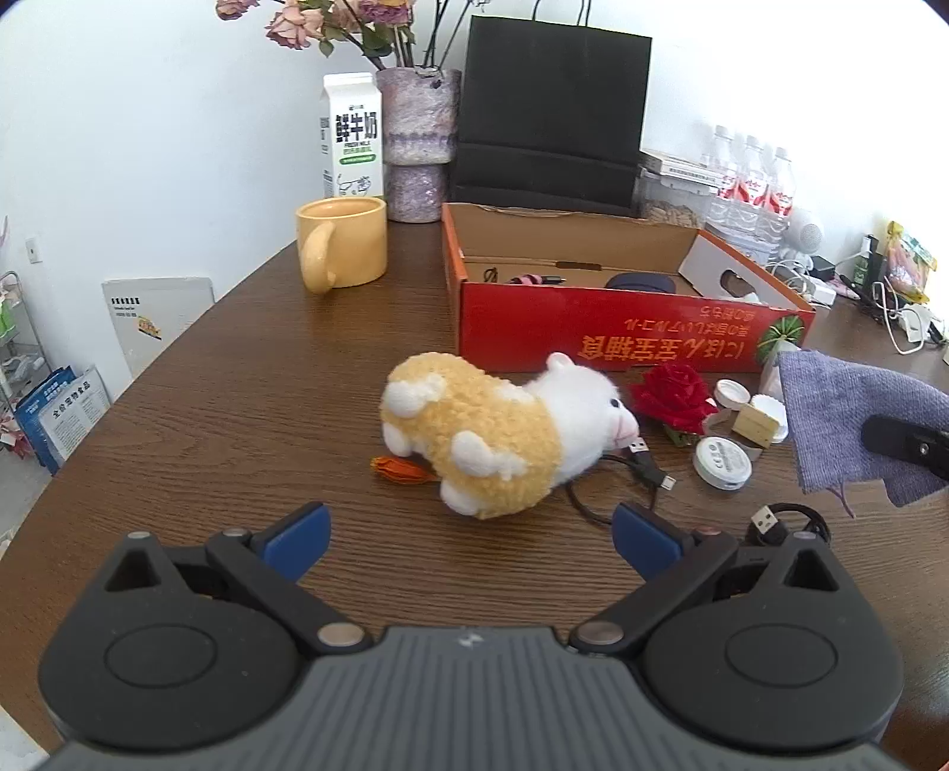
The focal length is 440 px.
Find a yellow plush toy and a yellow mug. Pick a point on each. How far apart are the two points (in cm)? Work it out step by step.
Yellow plush toy: at (502, 443), depth ≈ 18.7 cm
Yellow mug: at (341, 233), depth ≈ 39.2 cm
Offset in the image plane ≈ 22.3 cm
Depth offset = 39.2 − 18.7 = 20.5 cm
Straight-line distance = √(offset in the image plane² + depth offset²) = √(22.3² + 20.5²) = 30.3 cm
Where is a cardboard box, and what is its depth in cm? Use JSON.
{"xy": [509, 327], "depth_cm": 29.4}
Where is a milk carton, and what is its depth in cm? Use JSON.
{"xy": [350, 102], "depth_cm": 47.1}
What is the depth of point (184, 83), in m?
0.57
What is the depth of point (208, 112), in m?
0.61
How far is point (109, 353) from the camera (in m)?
1.01
